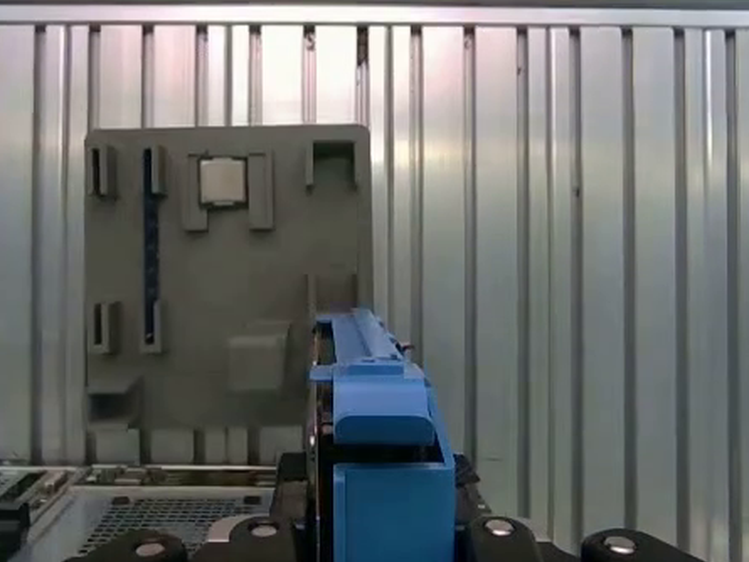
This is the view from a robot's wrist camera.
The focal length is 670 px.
Would a 1.9 cm slot accommodate the small chip at <223, 182> widthwise?
Options: No | Yes
No
Give me the depth of the small chip at <223, 182>.
Options: 47.8 cm | 28.5 cm
47.8 cm
How far off is the grey tray at <229, 305> from whoever took this picture?
Options: 48.4 cm | 31.1 cm
48.4 cm
